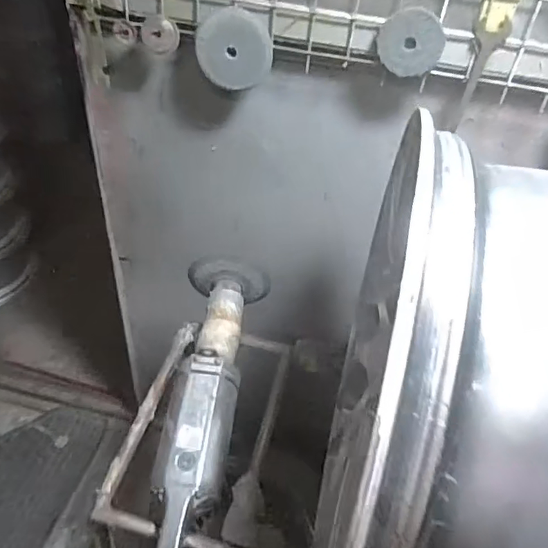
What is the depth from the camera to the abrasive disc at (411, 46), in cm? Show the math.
Edges: (411, 7), (411, 77)
True size across the view ≈ 9.1 cm
Size in pixels = 77 - 7 = 70 px
Focal length ≈ 510 px
Depth = focal length × true size / size in pixels = 510 × 9.1 / 70 = 66.3 cm
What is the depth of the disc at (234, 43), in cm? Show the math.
Edges: (233, 6), (233, 91)
True size across the view ≈ 11.8 cm
Size in pixels = 91 - 6 = 85 px
Depth = focal length × true size / size in pixels = 510 × 11.8 / 85 = 70.8 cm
